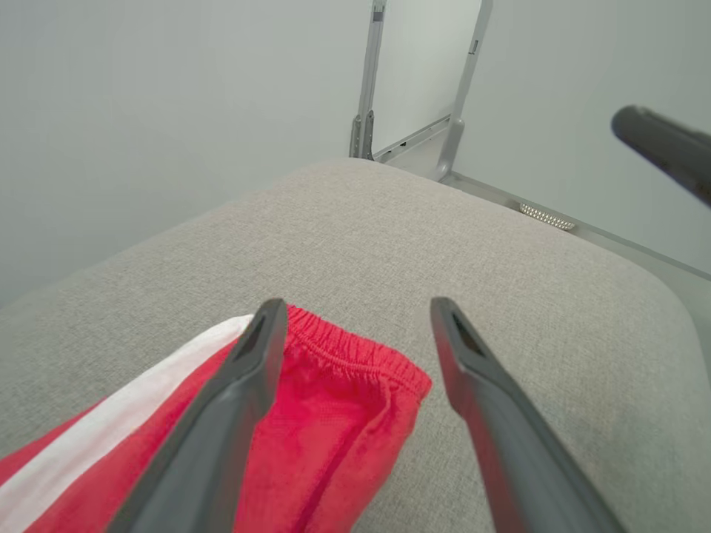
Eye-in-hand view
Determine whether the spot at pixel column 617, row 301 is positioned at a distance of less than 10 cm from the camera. no
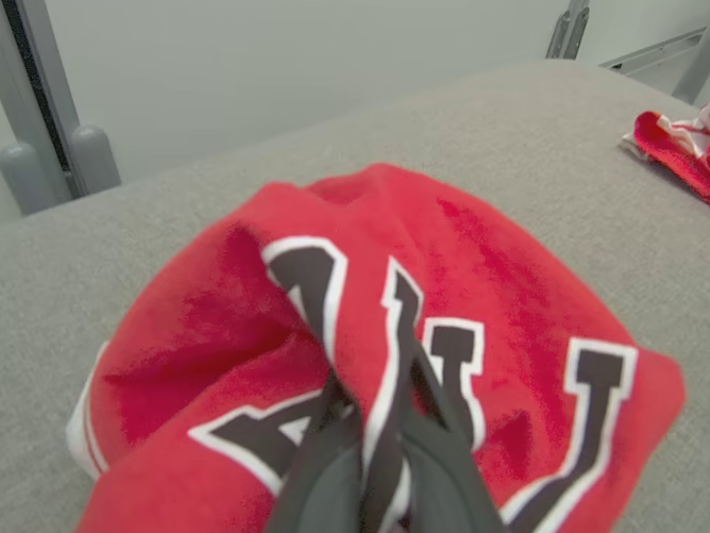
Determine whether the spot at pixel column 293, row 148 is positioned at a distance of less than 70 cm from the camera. yes
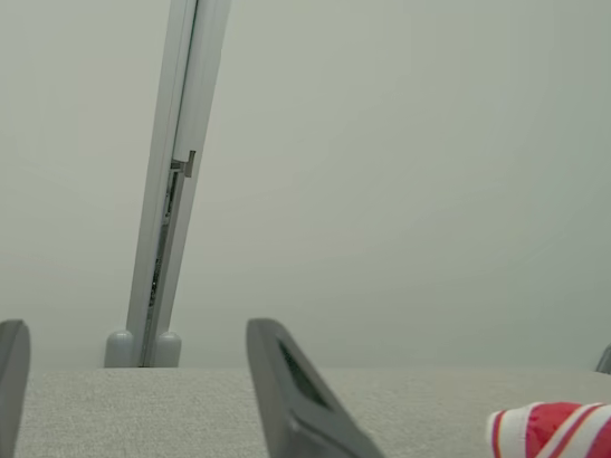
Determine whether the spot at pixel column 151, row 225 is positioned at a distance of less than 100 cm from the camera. yes
